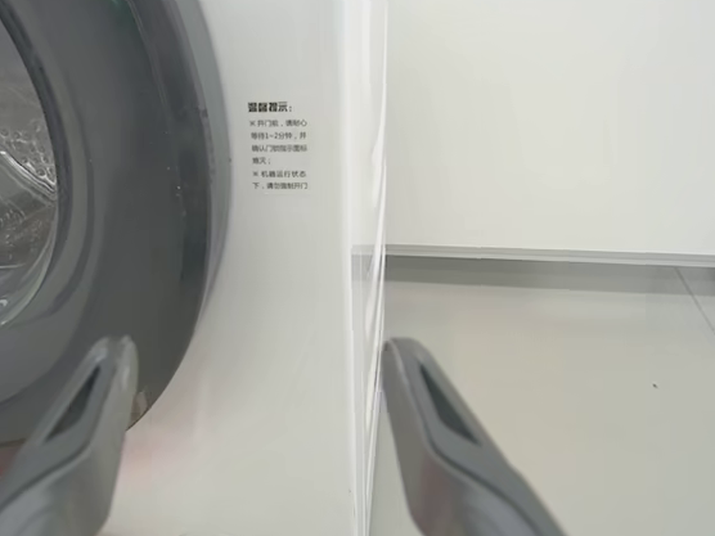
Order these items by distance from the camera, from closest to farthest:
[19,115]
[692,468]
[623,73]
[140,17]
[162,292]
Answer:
[140,17] → [162,292] → [19,115] → [692,468] → [623,73]

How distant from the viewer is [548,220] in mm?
1000

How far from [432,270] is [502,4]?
438mm

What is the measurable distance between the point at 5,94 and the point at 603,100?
762 millimetres

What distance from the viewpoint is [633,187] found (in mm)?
958

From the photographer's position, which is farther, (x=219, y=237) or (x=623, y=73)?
(x=623, y=73)

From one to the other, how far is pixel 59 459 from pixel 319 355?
0.989 ft

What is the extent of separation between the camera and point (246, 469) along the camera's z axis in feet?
1.409

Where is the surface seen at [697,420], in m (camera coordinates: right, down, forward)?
(0.390, 0.180, 0.812)

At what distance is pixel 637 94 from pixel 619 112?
0.029 meters

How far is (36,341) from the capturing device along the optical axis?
35.2cm

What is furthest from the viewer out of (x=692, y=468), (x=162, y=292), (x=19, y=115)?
(x=692, y=468)

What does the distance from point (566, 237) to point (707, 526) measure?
1.474 ft

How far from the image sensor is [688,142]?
917 millimetres

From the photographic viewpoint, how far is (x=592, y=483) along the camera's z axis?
0.721 m

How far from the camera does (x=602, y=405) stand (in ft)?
2.742

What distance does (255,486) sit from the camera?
17.20 inches

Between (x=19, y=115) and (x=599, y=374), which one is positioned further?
(x=599, y=374)

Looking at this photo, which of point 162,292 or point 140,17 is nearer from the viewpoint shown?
point 140,17

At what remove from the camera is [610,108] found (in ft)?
2.958

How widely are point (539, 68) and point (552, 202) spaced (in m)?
0.197

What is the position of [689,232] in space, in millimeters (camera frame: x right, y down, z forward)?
(457, -48, 989)

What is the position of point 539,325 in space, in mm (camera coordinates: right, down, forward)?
(257, 86, 985)
